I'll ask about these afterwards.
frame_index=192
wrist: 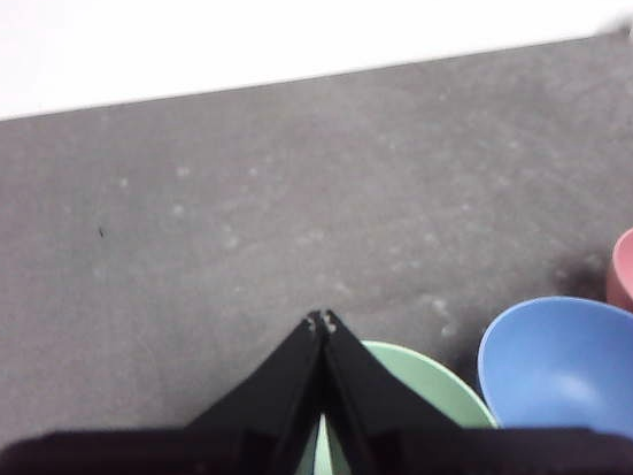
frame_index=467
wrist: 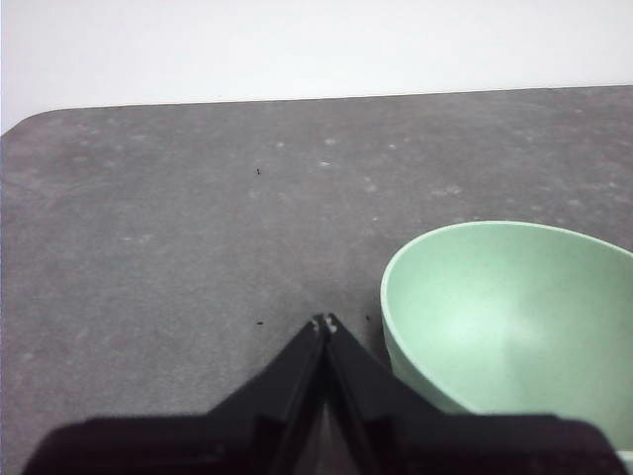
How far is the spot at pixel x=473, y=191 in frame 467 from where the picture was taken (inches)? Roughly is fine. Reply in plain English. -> The camera is 19 in from the spot at pixel x=473, y=191 in frame 467.
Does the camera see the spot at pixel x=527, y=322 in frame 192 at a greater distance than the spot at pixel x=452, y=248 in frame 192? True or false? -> False
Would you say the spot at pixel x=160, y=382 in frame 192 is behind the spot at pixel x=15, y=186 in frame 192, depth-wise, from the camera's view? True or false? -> False
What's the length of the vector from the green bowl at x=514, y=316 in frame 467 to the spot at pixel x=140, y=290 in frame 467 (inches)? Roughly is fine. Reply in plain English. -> Best guess: 10 in.
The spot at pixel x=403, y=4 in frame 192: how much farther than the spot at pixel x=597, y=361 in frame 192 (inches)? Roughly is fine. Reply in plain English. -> That's about 17 in.
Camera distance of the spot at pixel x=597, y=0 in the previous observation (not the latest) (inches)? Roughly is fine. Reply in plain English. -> 37 in.
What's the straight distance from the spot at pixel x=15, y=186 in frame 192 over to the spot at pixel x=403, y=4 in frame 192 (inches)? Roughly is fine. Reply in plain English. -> About 24 in apart.
